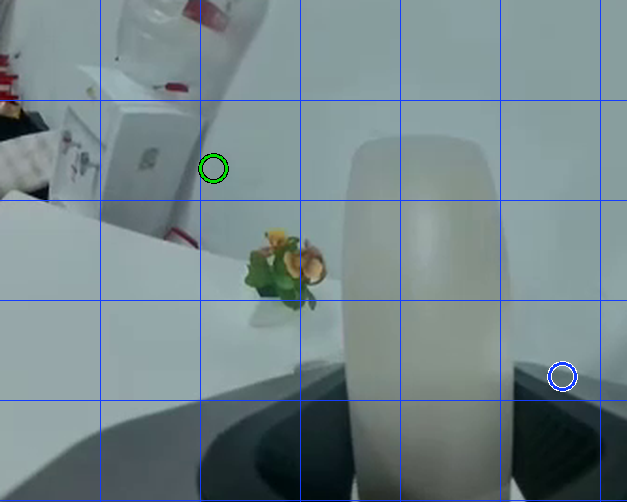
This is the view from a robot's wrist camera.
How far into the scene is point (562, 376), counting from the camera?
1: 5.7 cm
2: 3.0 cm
1: 5.7 cm
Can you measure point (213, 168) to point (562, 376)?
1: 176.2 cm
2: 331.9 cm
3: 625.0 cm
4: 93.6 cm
4: 93.6 cm
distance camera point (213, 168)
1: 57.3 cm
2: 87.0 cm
2: 87.0 cm
